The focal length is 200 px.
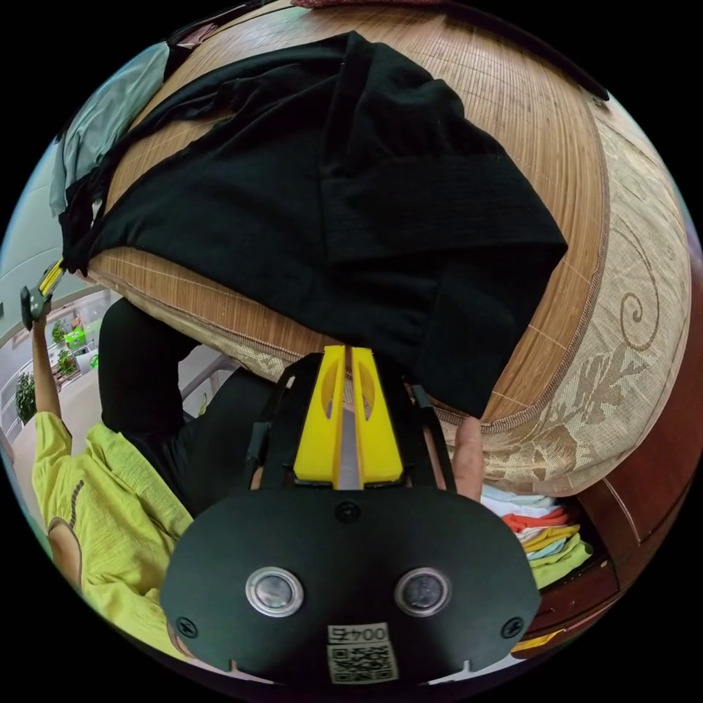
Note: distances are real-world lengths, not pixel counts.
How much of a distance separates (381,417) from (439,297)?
0.342 ft

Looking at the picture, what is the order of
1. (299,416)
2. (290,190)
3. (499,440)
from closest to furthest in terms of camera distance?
(299,416), (290,190), (499,440)

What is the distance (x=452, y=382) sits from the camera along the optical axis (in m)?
0.152

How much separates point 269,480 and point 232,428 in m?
0.226

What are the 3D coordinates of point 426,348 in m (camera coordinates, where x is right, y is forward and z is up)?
(0.059, 0.153, 0.006)

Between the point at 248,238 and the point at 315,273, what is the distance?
7.5cm

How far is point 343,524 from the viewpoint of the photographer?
4.1cm

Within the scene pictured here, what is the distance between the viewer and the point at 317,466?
0.060 meters

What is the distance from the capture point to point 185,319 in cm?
20.8

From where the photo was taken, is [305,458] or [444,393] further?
[444,393]

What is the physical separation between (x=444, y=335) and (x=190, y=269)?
0.871 ft

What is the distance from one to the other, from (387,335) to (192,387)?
812mm

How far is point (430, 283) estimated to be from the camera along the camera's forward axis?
5.41 inches

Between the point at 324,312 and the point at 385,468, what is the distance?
0.130 m

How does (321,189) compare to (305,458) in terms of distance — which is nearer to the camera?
(305,458)

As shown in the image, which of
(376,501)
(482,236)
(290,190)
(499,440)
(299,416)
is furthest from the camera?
(499,440)

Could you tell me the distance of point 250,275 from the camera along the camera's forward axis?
0.542 ft

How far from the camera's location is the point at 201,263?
167 millimetres

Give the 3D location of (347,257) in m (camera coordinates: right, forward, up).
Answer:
(-0.003, 0.139, 0.072)

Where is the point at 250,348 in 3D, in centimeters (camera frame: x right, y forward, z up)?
(-10.8, 20.4, 0.9)

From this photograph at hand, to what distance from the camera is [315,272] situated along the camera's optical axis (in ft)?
0.513

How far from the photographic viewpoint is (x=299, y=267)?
0.516 ft
